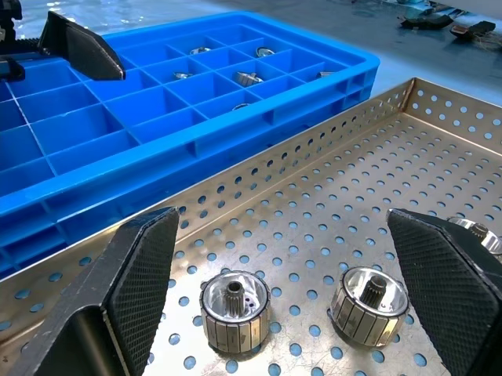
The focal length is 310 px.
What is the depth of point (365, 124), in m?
0.307
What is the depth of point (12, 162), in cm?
23.8
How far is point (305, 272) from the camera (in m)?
0.197
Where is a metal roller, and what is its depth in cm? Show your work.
Position in the image: (234, 301)
Edge pixels: (233, 271), (237, 352)
Size in pixels = √((237 − 233)² + (352 − 271)²) = 81 px
Real size ≈ 4.1 cm
Distance from the camera = focal length × real size ÷ size in pixels = 310 × 4.1 ÷ 81 = 15.7 cm
